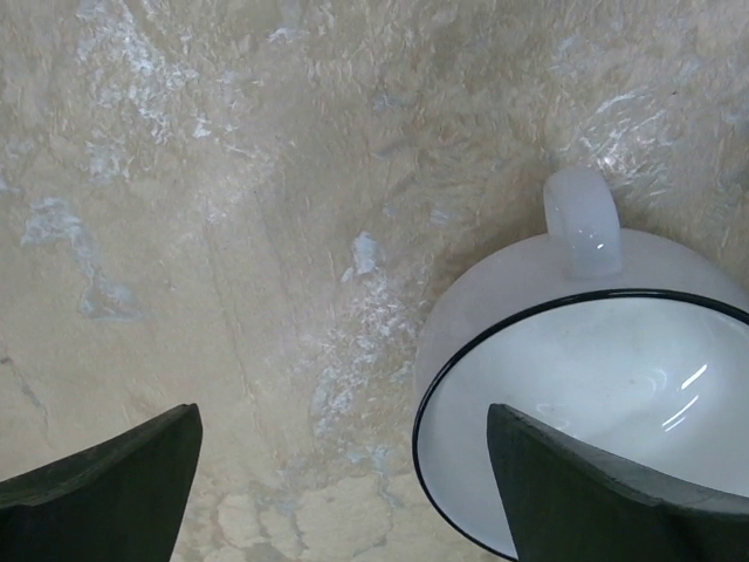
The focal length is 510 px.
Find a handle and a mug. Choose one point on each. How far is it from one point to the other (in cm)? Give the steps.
Handle: at (579, 207), depth ≈ 13.1 cm
Mug: at (593, 330), depth ≈ 18.0 cm
Difference across the image ≈ 4.5 cm
Depth difference = 18.0 - 13.1 = 4.9 cm
Total distance = sqrt(difference across the image^2 + depth difference^2) = sqrt(4.5^2 + 4.9^2) = 6.7 cm
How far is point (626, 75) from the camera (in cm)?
14.3
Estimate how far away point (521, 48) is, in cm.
14.4
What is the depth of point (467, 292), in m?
0.15
